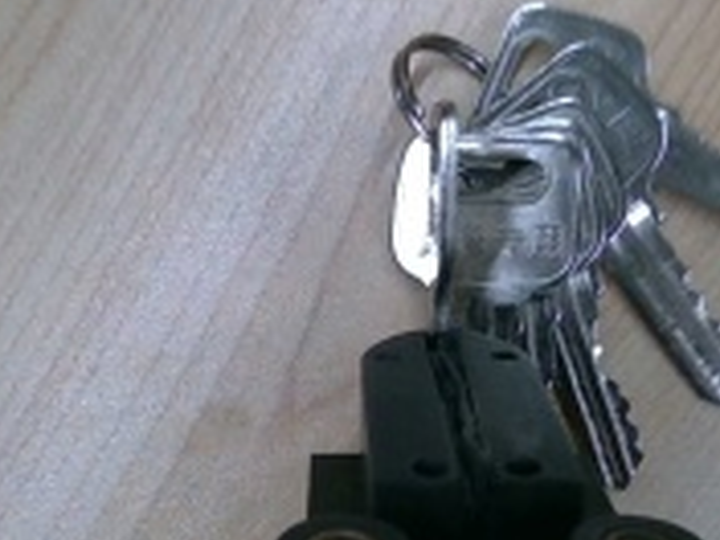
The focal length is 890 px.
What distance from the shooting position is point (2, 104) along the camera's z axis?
0.123 meters

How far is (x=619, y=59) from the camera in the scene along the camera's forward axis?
0.121 meters

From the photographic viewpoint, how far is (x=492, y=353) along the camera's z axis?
0.094 metres

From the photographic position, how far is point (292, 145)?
0.122m

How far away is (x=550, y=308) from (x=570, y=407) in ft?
0.045

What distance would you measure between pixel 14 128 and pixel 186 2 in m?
0.029

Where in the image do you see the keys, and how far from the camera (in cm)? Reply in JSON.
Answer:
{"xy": [578, 222], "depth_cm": 12.0}

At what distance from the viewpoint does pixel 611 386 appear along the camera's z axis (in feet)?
0.392

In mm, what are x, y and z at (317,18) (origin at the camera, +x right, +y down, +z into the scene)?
(-6, -33, 123)

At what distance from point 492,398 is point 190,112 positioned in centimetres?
6.0

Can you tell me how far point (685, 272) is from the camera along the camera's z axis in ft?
0.395

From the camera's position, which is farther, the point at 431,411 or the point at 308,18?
the point at 308,18

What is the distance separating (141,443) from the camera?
12.1cm

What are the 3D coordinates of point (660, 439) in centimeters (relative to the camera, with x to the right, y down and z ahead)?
(4.1, 2.3, 12.0)

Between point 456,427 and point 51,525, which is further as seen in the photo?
point 51,525

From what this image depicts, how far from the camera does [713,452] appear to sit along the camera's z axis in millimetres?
120

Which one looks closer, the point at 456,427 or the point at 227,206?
the point at 456,427
